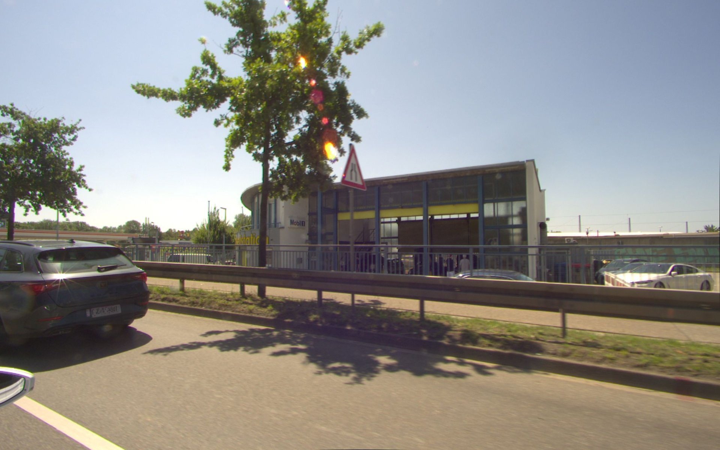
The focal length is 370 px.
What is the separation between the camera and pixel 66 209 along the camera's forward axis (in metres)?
15.8

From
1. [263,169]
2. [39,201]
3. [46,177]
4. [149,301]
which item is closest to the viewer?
[149,301]

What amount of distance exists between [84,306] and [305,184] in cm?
510

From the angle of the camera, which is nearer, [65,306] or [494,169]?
[65,306]

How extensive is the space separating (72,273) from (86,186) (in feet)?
39.5

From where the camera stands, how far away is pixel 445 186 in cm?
2076

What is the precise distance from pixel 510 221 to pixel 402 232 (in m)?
14.6

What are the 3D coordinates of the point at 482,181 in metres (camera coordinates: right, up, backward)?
(6.49, 2.60, -19.63)

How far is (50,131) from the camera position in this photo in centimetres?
1480

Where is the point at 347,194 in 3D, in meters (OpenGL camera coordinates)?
(-0.85, 2.37, -23.97)

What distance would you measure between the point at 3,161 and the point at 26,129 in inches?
54.4

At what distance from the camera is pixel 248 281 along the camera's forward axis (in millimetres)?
7240

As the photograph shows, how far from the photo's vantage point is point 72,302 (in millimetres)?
4593

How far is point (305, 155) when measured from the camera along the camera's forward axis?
7.47m

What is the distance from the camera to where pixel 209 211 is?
3492 centimetres

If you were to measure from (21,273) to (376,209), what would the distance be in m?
18.8

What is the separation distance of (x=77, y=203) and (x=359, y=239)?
18.5 metres

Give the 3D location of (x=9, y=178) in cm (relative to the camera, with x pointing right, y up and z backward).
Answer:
(-1266, 185, -1328)

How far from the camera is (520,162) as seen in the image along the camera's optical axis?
59.4 ft

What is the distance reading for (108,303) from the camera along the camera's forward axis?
492 cm

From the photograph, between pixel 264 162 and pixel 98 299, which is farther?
pixel 264 162

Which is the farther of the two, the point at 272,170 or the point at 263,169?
the point at 272,170

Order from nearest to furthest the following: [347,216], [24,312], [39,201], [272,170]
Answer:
[24,312] < [272,170] < [39,201] < [347,216]
